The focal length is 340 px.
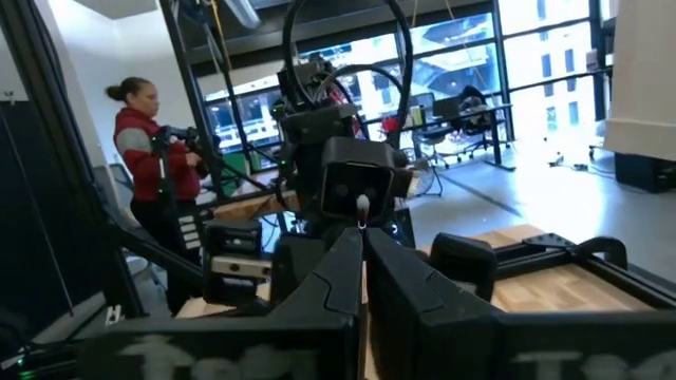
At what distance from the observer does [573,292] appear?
0.489 metres

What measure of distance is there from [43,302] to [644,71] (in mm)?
3254

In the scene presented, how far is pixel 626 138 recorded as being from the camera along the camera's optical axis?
0.579ft

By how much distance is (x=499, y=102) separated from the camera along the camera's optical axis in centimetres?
442.7

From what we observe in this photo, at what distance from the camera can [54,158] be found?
485 millimetres

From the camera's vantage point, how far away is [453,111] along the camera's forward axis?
14.233 feet

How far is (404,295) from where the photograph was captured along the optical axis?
67mm

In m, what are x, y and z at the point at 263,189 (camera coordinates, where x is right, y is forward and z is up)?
(-0.366, 1.741, -0.015)

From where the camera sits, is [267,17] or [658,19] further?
[267,17]

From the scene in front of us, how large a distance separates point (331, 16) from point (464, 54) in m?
1.745

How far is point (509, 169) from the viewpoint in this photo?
395.5 centimetres

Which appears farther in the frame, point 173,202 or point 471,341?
point 173,202

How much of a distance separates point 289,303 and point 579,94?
5.184 metres

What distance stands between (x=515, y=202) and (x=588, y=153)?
133.6 centimetres

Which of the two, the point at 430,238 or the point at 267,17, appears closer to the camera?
the point at 430,238

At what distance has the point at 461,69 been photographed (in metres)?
4.381

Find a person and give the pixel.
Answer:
(149,170)

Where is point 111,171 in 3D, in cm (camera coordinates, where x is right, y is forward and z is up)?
(-186.2, 283.1, 12.4)
